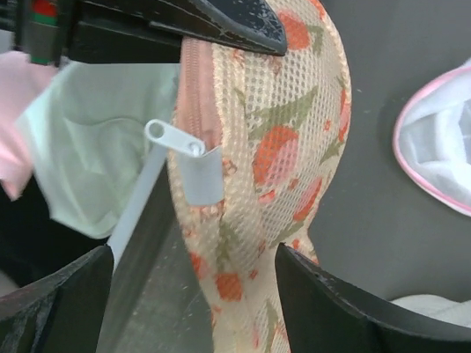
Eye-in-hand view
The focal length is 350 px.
To center on the laundry bag at pixel (271, 114), the arm must translate right.
